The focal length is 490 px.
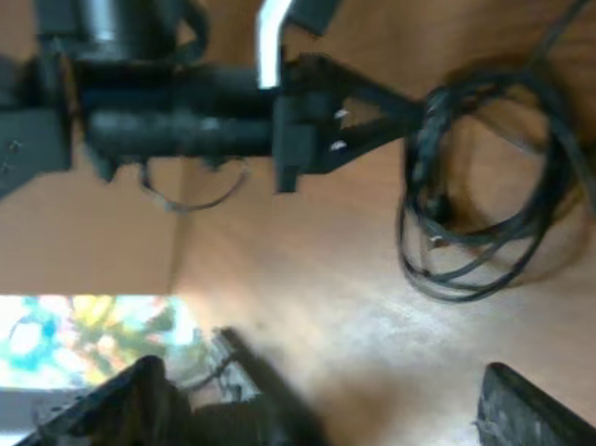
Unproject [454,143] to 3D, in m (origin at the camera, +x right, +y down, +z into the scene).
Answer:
(0.106, -0.053, 0.319)

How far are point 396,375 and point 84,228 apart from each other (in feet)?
2.384

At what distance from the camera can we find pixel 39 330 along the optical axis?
94.48 inches

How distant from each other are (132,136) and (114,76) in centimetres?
3.3

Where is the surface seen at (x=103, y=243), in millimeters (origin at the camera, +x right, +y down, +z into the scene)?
(-361, 38, 930)

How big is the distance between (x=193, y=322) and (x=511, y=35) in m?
0.714

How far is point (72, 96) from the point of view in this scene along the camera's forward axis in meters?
0.265

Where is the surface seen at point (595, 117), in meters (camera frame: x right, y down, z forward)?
(0.149, -0.053, 0.231)

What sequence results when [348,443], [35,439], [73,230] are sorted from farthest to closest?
1. [73,230]
2. [348,443]
3. [35,439]

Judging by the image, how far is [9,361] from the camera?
7.781 feet

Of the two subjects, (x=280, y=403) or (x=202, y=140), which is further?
(x=280, y=403)

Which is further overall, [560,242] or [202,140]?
[202,140]

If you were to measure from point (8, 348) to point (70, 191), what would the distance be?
1.868 meters

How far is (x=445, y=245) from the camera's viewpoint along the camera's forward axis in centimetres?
32.1

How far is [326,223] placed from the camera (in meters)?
0.467

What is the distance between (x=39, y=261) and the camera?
88.8 centimetres

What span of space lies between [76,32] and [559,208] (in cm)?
26.3

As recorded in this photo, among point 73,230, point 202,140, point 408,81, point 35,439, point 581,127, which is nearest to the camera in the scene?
point 35,439

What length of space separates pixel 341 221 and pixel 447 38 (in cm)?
18.2

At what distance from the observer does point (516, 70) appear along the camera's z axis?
27.5 cm

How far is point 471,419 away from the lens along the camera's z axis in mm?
293

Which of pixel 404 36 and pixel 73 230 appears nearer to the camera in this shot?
pixel 404 36

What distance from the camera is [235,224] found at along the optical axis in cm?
69.6
